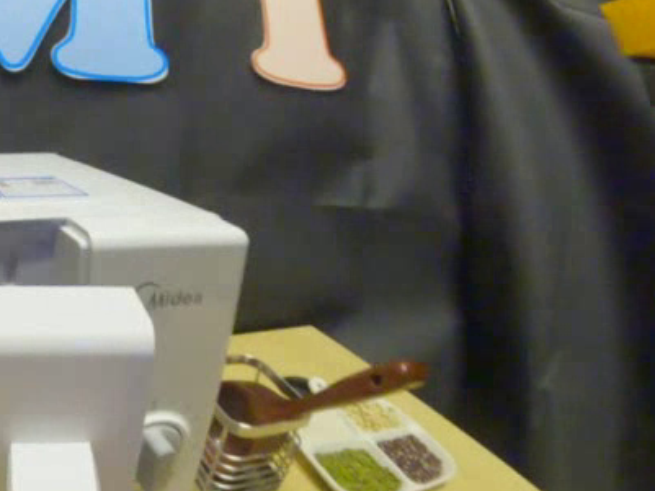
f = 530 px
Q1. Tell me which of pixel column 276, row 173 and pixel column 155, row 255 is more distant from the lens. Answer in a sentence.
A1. Depth comparison of pixel column 276, row 173 and pixel column 155, row 255: the farther is pixel column 276, row 173.

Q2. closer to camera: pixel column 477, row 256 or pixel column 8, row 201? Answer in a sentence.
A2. Of pixel column 477, row 256 and pixel column 8, row 201, the lower depth value goes to pixel column 8, row 201.

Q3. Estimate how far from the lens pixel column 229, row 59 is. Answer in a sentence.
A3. The range from the camera to pixel column 229, row 59 is 68.4 cm.

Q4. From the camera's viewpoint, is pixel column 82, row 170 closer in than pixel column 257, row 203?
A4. Yep

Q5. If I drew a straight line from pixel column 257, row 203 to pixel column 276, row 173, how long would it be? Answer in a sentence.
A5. Pixel column 276, row 173 lies at a distance from pixel column 257, row 203 of about 5.9 cm.

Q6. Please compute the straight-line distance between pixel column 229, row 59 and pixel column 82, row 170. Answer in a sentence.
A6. The real-world distance between pixel column 229, row 59 and pixel column 82, row 170 is approximately 43.3 cm.

